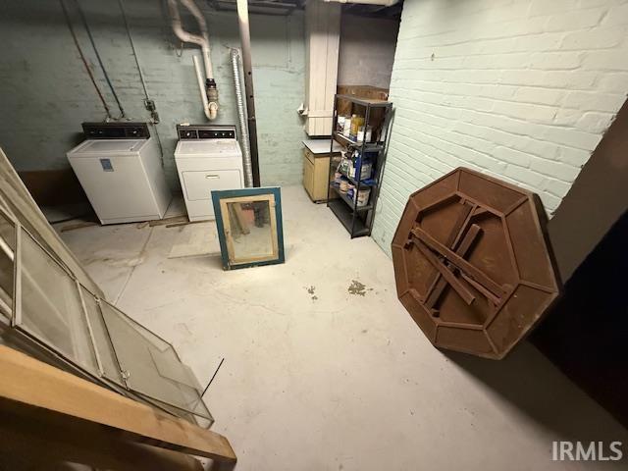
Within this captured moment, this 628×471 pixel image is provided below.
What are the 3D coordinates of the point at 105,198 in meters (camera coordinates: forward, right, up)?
(2.72, -2.32, 0.41)

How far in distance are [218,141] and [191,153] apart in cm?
52

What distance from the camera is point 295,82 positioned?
10.8ft

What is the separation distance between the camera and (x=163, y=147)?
10.7ft

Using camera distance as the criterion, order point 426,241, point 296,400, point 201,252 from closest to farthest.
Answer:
1. point 296,400
2. point 426,241
3. point 201,252

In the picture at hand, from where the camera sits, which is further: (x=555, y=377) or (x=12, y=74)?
(x=12, y=74)

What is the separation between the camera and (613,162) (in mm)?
992

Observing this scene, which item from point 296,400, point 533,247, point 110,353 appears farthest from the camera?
point 296,400

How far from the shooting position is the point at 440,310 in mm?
1748

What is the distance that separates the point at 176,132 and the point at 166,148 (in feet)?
0.84

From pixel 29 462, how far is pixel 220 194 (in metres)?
1.73

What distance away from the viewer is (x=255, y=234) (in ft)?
7.88

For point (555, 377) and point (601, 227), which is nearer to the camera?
point (601, 227)

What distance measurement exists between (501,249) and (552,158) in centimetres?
49

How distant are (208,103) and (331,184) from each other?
1861 millimetres

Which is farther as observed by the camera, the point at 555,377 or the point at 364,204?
the point at 364,204

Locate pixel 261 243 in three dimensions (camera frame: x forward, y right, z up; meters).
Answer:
(2.42, -0.52, -0.08)

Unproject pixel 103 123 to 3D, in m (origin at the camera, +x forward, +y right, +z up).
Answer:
(2.83, -2.44, 1.30)

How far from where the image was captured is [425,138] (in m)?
1.93

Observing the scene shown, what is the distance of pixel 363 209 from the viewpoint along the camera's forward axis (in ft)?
9.05

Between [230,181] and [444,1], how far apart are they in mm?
2357

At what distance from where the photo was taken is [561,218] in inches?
45.7

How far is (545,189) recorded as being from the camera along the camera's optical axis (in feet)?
3.97
